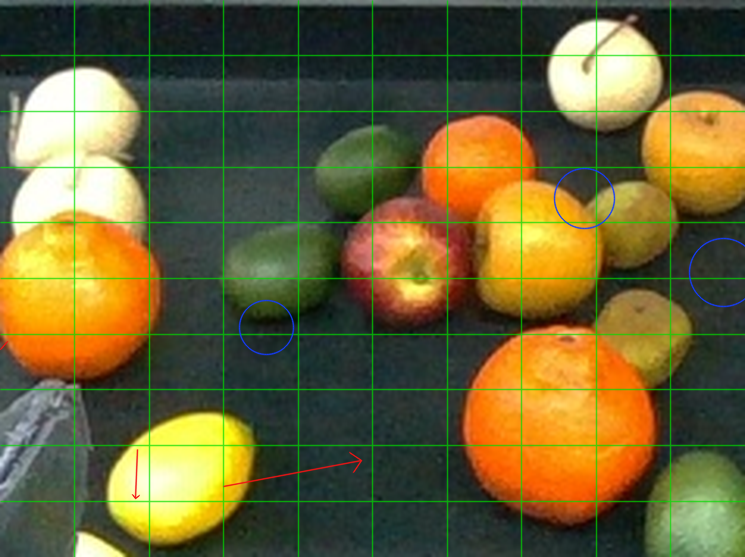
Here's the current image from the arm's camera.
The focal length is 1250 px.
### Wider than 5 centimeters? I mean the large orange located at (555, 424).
yes

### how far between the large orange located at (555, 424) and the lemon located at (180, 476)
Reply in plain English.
Between the large orange located at (555, 424) and the lemon located at (180, 476), the distance is 18.9 centimeters.

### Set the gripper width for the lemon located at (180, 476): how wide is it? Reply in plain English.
For the lemon located at (180, 476), the width is 7.8 centimeters.

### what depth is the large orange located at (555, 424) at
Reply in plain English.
The estimated depth of the large orange located at (555, 424) from the camera is 61.6 centimeters.

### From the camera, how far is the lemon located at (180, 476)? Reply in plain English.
The distance between the lens and the lemon located at (180, 476) is 62.0 centimeters.

